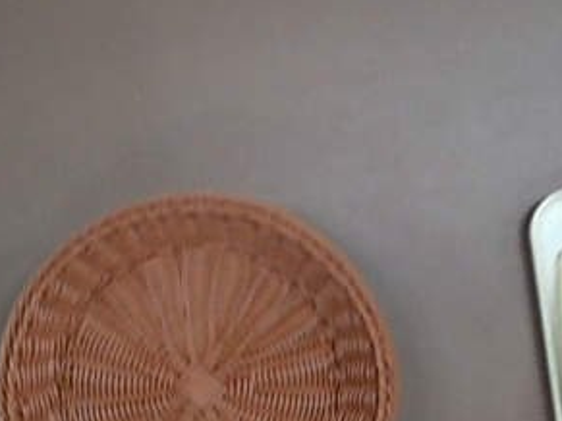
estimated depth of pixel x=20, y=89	0.604 metres
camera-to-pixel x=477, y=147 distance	0.629 metres
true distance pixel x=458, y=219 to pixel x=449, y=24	0.162 metres
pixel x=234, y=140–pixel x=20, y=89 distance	0.176 metres
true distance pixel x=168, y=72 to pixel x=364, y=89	0.159 metres
